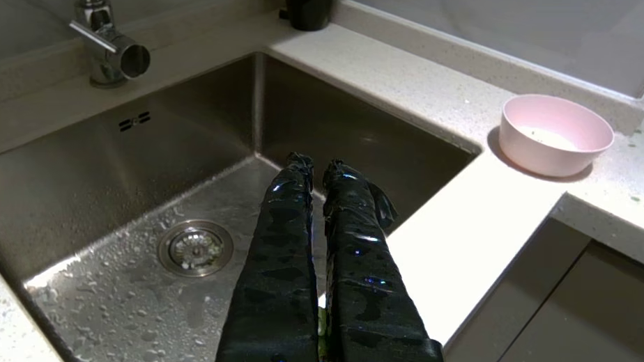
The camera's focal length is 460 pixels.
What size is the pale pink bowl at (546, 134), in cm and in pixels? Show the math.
Actual size ~ 11.9 cm
Edge pixels: (501, 125), (607, 148)
Apparent size = sqrt((607 - 501)**2 + (148 - 125)**2) = 108 px
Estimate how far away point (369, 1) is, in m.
0.763
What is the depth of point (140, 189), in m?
0.701
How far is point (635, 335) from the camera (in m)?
0.539
